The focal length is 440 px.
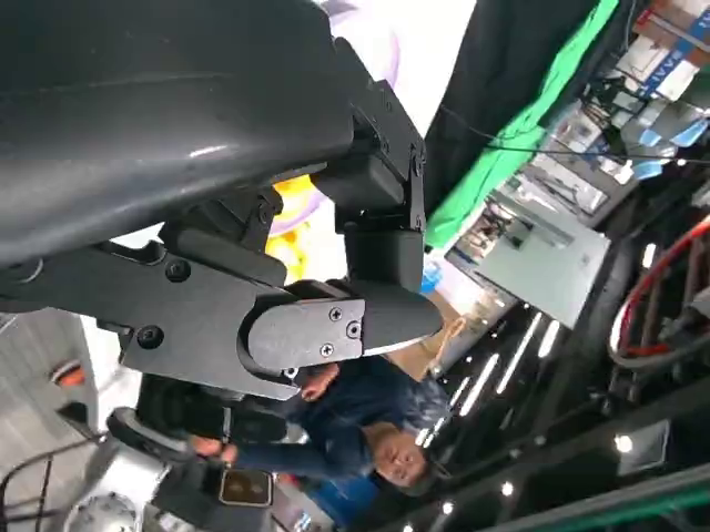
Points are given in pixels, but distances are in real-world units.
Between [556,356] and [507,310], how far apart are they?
1.17m

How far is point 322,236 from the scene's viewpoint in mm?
620

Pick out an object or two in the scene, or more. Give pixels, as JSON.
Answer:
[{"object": "person", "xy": [366, 444]}]

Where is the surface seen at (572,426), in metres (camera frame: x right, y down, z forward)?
(1.843, 1.385, 3.768)

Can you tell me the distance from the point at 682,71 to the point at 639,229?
5.668 feet

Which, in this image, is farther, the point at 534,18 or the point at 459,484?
the point at 459,484

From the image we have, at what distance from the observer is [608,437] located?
3151 mm

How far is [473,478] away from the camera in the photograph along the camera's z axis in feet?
13.85

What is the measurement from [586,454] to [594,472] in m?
0.13

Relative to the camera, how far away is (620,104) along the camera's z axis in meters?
1.09

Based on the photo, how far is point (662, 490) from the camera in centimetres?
245.1

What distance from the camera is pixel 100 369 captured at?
37.1 centimetres

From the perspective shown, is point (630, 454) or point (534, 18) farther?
point (630, 454)

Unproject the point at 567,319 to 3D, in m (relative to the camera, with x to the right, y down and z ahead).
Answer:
(0.597, 0.151, 1.260)

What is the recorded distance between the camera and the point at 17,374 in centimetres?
139.8

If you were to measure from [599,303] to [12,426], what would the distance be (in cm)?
486.0

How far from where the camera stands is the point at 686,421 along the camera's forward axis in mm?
2798

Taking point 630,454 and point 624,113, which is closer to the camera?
point 624,113
